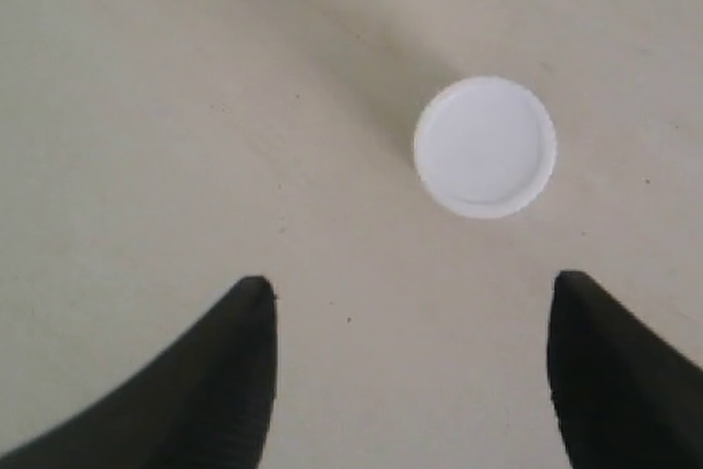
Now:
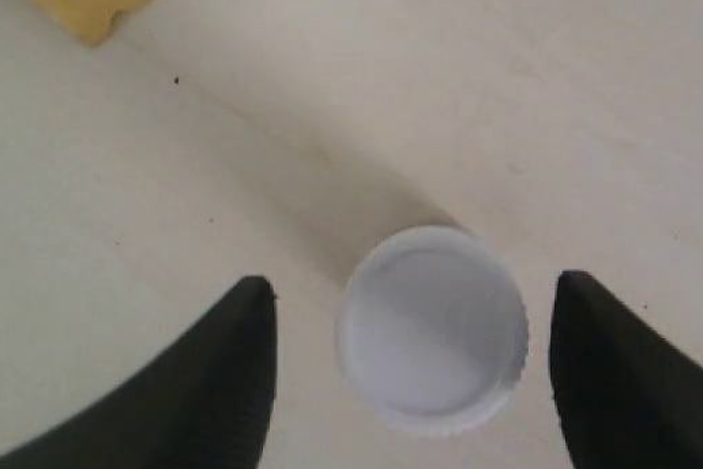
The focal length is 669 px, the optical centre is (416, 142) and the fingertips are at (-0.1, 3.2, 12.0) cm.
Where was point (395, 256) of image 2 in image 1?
[453, 99]
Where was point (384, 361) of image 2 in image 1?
[447, 167]
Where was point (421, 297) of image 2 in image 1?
[475, 123]
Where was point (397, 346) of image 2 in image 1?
[456, 157]
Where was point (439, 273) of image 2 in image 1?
[489, 106]
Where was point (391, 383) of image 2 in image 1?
[451, 182]
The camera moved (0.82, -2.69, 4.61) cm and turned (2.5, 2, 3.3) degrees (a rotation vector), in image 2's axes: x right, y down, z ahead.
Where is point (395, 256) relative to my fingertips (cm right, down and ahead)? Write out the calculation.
Match in image 1: (453, 99)
Lens distortion: small
Without the rotation = (453, 99) rotated by (-2.5, -2, -3.3) degrees = (428, 127)
Disparity in y = 127 - 256 = -129 px
Pixels from centre = 127 - 142 = -15 px
Depth = (focal length * move down - pixels from centre * move ahead) / disparity = (669 * (-2.69) - (-15) * 4.61) / (-129) = (-1799.61 - (-69.15)) / (-129) = -1730.46 / (-129) = 13.4 cm
Right of the camera = (x - centre x) * depth / focal length = (395 - 416) * 13.4 / 669 = -0.4 cm
Down from the camera = (y - centre y) * depth / focal length = (256 - 142) * 13.4 / 669 = 2.3 cm
From the fingertips = (right, down, depth) - fingertips = (-0.4, 2.3, 13.4) - (-0.1, 3.2, 12.0) = (-0.3, -0.9, 1.4) cm
Would the fingertips close on that exact spot? no
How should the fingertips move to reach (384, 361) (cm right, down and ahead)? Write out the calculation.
Match in image 1: (447, 167)
Lens distortion: small
Without the rotation = (447, 167) rotated by (-2.5, -2, -3.3) degrees = (426, 195)
Disparity in y = 195 - 361 = -166 px
Pixels from centre = 195 - 142 = 53 px
Depth = (focal length * move down - pixels from centre * move ahead) / disparity = (669 * (-2.69) - 53 * 4.61) / (-166) = (-1799.61 - 244.33) / (-166) = -2043.94 / (-166) = 12.3 cm
Right of the camera = (x - centre x) * depth / focal length = (384 - 416) * 12.3 / 669 = -0.6 cm
Down from the camera = (y - centre y) * depth / focal length = (361 - 142) * 12.3 / 669 = 4.0 cm
From the fingertips = (right, down, depth) - fingertips = (-0.6, 4.0, 12.3) - (-0.1, 3.2, 12.0) = (-0.5, 0.8, 0.3) cm
Would the fingertips close on that exact spot? yes
